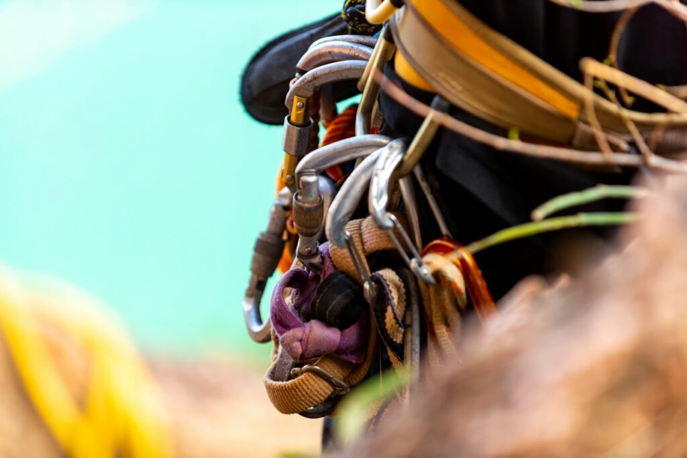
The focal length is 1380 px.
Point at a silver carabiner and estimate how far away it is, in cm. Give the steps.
Location: (264, 267)
Opposite edges: (251, 337), (282, 189)
Apparent size = √((282 - 251)² + (337 - 189)²) = 151 px
Physical size ≈ 9.5 cm
Depth = focal length · physical size / apparent size = 1380 · 9.5 / 151 = 86.8 cm
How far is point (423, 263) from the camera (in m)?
0.64
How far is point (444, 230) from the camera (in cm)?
65.8
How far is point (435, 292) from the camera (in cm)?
64.7
